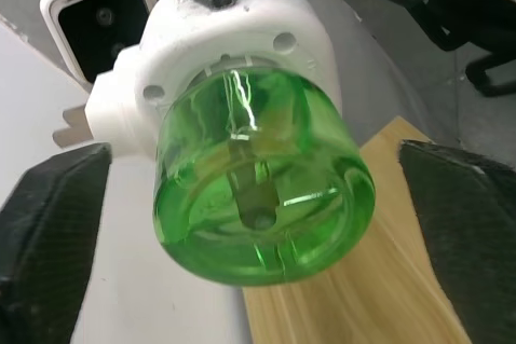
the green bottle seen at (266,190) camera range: 92 mm
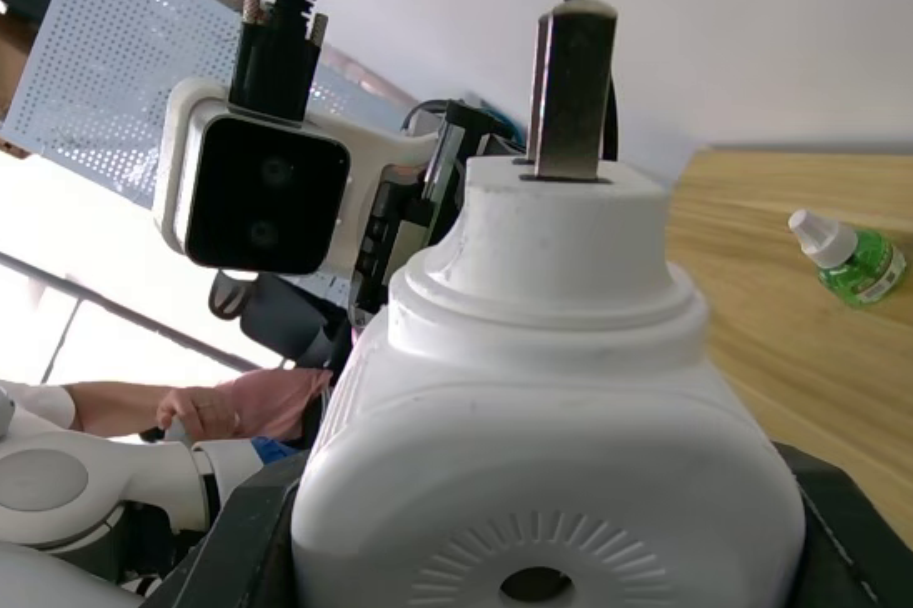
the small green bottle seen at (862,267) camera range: 433 mm
